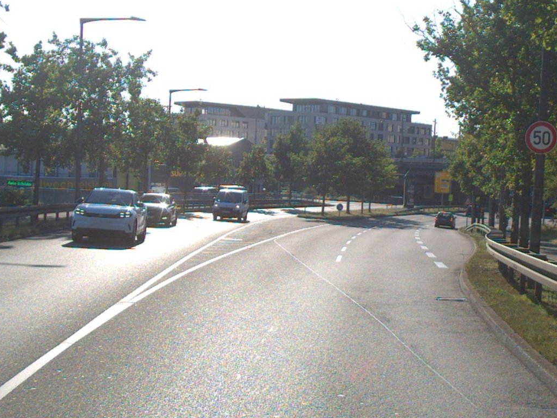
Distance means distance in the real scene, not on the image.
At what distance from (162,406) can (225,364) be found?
5.62 ft

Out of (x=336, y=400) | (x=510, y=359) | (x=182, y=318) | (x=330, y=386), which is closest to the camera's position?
(x=336, y=400)

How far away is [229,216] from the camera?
56359 millimetres

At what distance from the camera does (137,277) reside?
16.5 meters

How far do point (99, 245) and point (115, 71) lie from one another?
21.6 metres

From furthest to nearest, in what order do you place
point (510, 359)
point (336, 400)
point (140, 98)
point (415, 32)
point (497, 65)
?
point (140, 98) > point (415, 32) > point (497, 65) > point (510, 359) > point (336, 400)

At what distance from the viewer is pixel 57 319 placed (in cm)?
1081

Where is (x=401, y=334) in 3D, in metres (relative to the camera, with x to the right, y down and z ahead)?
(1.52, 1.47, 10.67)

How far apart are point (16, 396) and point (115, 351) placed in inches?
78.9

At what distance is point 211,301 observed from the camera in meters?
13.2

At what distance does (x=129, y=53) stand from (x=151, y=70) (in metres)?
1.42

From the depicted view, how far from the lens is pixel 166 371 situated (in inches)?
311

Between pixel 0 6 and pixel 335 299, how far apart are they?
11764 millimetres

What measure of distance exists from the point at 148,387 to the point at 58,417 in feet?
3.68

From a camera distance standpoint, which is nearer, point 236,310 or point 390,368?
point 390,368

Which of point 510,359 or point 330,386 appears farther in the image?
point 510,359

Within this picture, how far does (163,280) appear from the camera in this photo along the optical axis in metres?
16.3

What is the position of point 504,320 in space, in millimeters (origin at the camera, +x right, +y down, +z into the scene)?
(2947, 1393, 11291)

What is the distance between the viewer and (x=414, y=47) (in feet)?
73.4

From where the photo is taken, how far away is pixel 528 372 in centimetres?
829

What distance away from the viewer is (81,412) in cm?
629

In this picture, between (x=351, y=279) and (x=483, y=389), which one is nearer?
(x=483, y=389)

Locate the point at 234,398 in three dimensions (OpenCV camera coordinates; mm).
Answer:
(-343, 1413, 6891)
